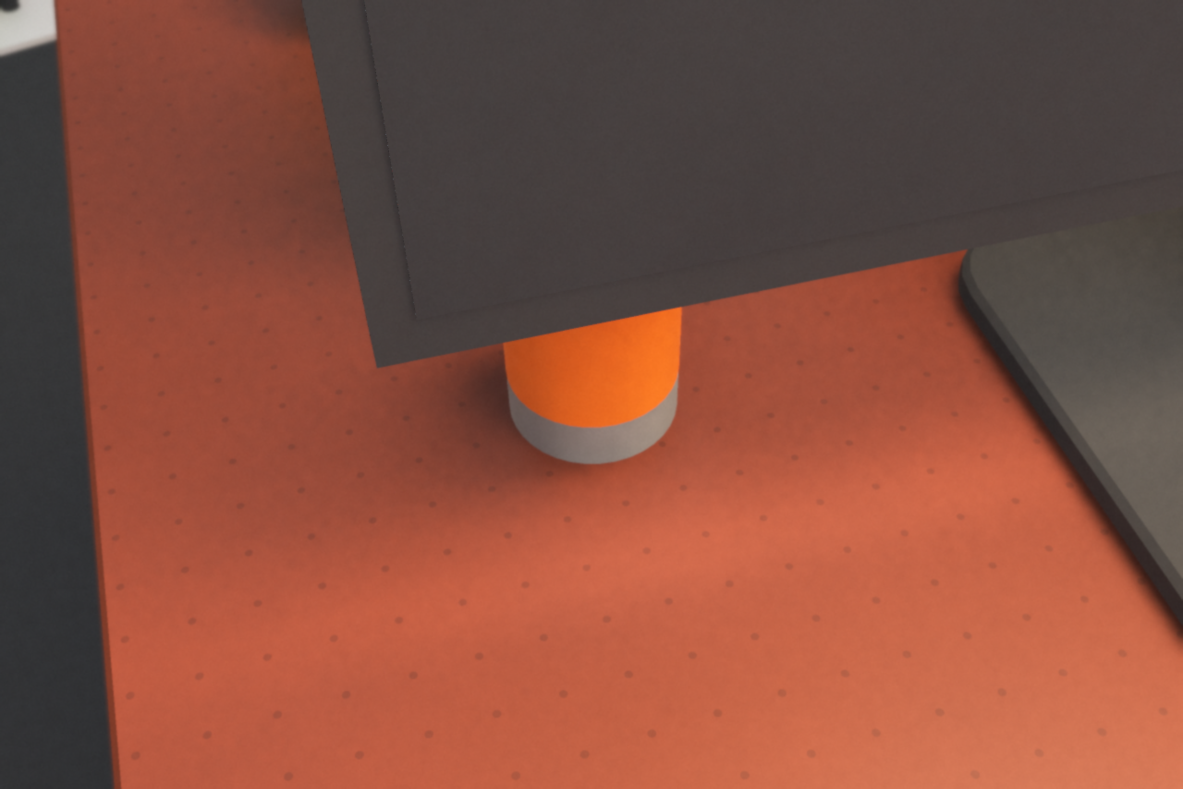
Q1. What's the distance to the spot at pixel [1018, 346] from the camera position?
A1. 0.360 m.

Q2. What's the distance to the spot at pixel [889, 202] from the camera position?
A2. 0.251 m.

Q3. What's the distance to the spot at pixel [581, 333] from the camera position?
A3. 0.310 m.

Q4. What's the distance to the spot at pixel [791, 297] from the camera position?
A4. 0.389 m.

Q5. What's the distance to the spot at pixel [945, 140] from the camera position?
A5. 0.243 m.

Q6. What's the distance to the spot at pixel [778, 202] from the camera position?
A6. 0.243 m.

Q7. Give me the range from the camera to the spot at pixel [934, 392].
A7. 0.362 m.

Q8. Please compute the straight-line distance between the spot at pixel [791, 297] and the spot at pixel [889, 202].
A8. 0.139 m.

